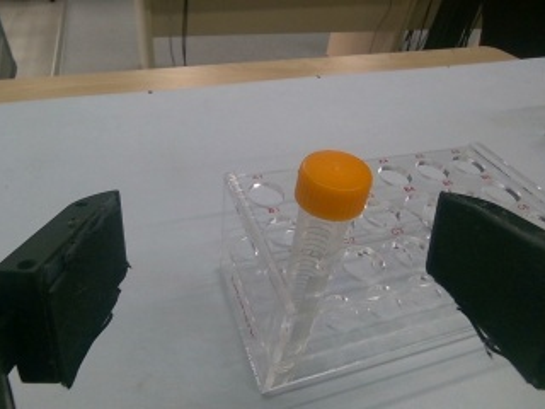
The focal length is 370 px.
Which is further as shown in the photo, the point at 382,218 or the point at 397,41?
the point at 397,41

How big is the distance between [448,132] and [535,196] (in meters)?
0.21

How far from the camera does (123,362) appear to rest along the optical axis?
175 millimetres

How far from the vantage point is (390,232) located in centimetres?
16.8

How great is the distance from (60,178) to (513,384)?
309mm

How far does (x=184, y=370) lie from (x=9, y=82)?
40.7 cm

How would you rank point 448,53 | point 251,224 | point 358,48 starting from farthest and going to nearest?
1. point 358,48
2. point 448,53
3. point 251,224

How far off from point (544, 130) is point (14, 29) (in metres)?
2.89

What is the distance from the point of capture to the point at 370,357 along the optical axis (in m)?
0.20

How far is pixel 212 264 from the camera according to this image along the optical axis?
224 millimetres

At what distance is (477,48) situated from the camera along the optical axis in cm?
65.7

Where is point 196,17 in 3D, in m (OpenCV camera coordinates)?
(-0.302, -0.737, 1.433)

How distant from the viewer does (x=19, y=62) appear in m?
1.90

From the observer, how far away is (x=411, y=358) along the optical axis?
7.88 inches

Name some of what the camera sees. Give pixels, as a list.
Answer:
- clear rack (389, 256)

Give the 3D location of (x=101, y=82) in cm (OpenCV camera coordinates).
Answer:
(-20.4, -14.5, 42.1)

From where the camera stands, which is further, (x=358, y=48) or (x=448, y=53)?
(x=358, y=48)

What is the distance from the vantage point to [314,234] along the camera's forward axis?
0.12m
